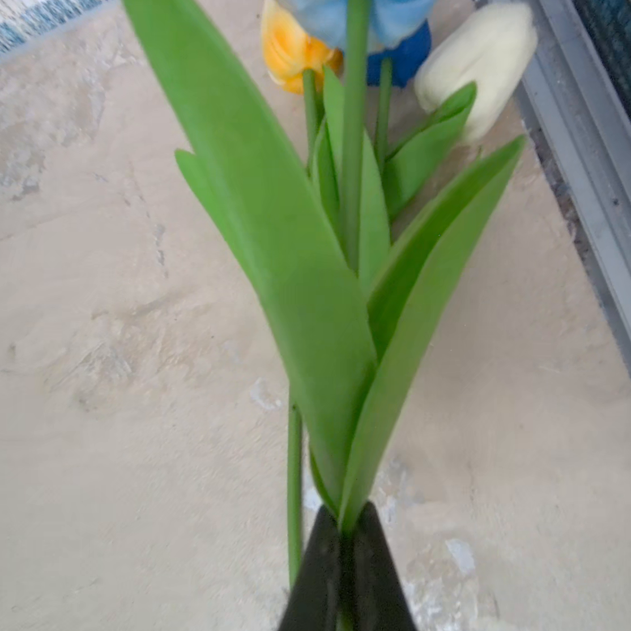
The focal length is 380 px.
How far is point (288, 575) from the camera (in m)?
0.147
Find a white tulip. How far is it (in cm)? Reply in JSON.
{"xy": [485, 54], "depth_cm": 13.0}
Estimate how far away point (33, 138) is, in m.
0.203
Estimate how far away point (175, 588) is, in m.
0.155
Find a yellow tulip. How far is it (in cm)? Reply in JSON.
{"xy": [293, 52], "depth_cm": 14.4}
